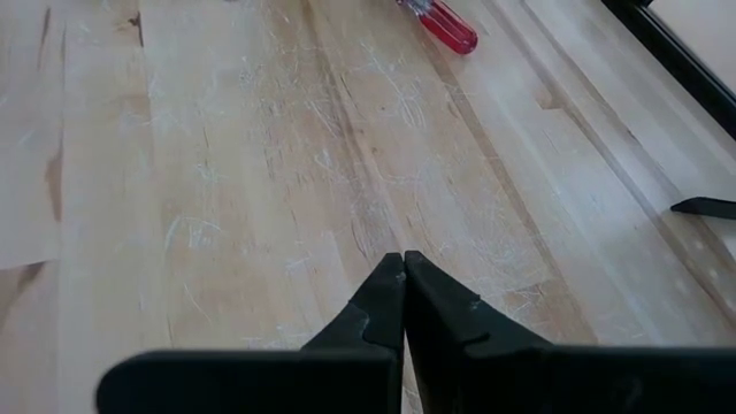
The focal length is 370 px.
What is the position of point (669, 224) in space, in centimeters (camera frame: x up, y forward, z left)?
(-1.7, 29.4, -24.1)

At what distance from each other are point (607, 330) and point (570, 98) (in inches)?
8.61

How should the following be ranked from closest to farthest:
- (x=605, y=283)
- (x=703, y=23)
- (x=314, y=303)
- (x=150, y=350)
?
(x=150, y=350) < (x=314, y=303) < (x=605, y=283) < (x=703, y=23)

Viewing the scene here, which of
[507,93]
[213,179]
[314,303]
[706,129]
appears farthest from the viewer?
[706,129]

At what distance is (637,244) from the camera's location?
275 millimetres

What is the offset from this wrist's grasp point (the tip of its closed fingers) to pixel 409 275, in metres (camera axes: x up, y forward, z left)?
(0.001, -0.019, 0.000)

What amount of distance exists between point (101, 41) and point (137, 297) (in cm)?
18.0

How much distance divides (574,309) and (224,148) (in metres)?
0.238

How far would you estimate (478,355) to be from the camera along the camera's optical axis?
56mm

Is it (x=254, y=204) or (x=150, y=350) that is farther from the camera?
(x=254, y=204)

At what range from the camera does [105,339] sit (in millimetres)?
163

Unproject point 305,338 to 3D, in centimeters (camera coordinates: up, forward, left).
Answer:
(-6.7, 18.4, 3.0)

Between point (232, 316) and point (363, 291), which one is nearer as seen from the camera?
point (363, 291)

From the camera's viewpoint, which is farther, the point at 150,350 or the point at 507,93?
the point at 507,93

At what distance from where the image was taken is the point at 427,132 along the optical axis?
0.914ft

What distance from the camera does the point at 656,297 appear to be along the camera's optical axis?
0.254 meters

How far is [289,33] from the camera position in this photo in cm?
29.6

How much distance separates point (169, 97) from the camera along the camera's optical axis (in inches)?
9.32

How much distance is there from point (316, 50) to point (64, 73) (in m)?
0.165

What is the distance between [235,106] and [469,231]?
174 mm

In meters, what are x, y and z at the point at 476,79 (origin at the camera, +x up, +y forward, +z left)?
(0.109, 0.328, -0.097)

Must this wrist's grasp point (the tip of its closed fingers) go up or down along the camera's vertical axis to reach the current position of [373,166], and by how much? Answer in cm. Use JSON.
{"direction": "up", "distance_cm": 4.4}

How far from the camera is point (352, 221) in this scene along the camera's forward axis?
0.224 metres

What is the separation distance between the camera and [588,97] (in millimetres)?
359

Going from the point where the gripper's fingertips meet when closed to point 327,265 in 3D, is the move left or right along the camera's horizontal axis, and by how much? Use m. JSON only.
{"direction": "left", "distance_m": 0.032}

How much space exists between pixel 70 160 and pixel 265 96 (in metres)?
0.118

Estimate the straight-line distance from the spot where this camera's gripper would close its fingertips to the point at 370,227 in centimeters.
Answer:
11.7
